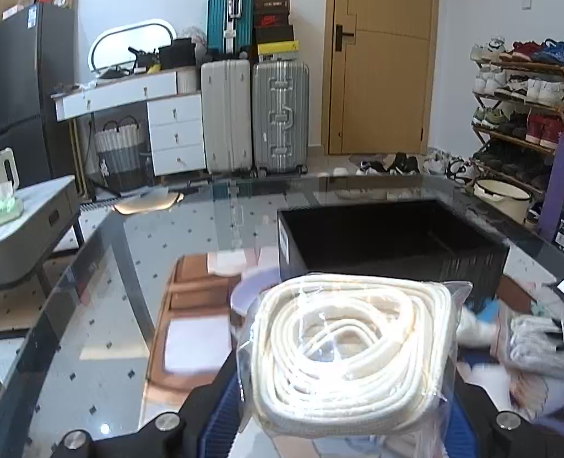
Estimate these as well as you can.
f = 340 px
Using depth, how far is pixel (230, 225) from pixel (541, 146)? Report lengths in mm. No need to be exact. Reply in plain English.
Pixel (230, 225) and pixel (541, 146) are 1563 millimeters apart.
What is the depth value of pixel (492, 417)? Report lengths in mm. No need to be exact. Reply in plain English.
From the lens, pixel (492, 417) is about 64 millimeters away.
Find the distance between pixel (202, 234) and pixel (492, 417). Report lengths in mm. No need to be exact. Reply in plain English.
Pixel (202, 234) and pixel (492, 417) sit about 431 millimeters from each other.
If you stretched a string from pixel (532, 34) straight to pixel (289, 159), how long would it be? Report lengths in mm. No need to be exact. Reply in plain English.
The straight-line distance between pixel (532, 34) and pixel (289, 159) is 1730 millimeters.
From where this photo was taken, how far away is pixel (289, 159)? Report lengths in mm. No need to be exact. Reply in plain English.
The distance from the camera to pixel (289, 159) comes out to 2122 millimeters.
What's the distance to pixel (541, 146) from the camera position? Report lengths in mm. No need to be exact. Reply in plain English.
Pixel (541, 146) sits 1247 millimeters from the camera.
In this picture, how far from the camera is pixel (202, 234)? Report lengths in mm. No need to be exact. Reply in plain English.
Pixel (202, 234) appears at a camera distance of 461 millimeters.
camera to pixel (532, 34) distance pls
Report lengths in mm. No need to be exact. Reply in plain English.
Relative to the camera, pixel (532, 34) sits at a depth of 1336 millimeters.
